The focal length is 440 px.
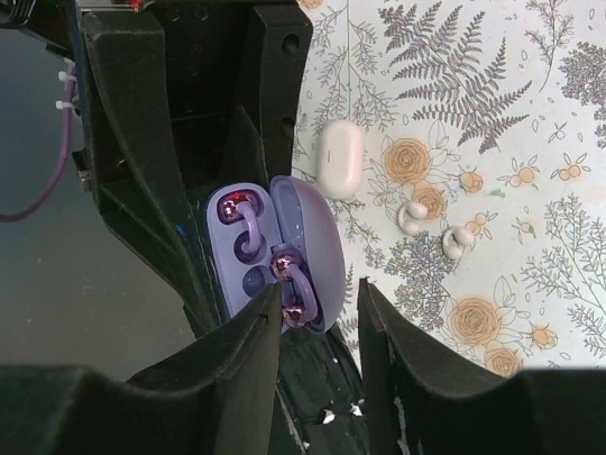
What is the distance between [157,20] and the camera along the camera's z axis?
0.137 m

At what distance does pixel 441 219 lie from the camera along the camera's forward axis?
370mm

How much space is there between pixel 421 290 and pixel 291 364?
13.6cm

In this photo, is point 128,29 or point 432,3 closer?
point 128,29

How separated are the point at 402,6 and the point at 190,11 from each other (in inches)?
11.54

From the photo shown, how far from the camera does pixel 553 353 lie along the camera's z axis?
13.54 inches

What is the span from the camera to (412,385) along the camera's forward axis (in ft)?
0.214

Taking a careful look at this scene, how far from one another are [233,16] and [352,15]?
272mm

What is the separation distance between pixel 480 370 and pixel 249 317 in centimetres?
5.6

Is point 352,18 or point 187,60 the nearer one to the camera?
point 187,60

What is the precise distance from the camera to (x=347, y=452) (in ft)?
1.266

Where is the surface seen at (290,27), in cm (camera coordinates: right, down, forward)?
(-0.5, -7.2, 16.0)

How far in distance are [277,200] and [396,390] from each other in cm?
11.1

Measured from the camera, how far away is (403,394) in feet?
0.212

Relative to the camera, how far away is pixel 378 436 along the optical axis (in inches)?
3.63

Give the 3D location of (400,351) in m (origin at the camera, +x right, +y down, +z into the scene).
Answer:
(0.019, 0.025, 0.086)

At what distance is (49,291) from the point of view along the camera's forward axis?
1.538ft

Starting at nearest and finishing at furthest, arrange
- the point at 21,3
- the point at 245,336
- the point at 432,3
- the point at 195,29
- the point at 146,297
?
the point at 245,336, the point at 195,29, the point at 21,3, the point at 432,3, the point at 146,297

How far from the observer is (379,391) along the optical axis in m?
0.089

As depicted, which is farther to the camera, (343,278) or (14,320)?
(14,320)

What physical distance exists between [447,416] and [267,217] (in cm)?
13.1

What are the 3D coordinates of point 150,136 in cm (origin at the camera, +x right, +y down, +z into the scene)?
(-5.1, -3.1, 15.2)

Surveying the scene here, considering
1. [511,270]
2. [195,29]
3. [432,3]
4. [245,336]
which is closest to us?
[245,336]
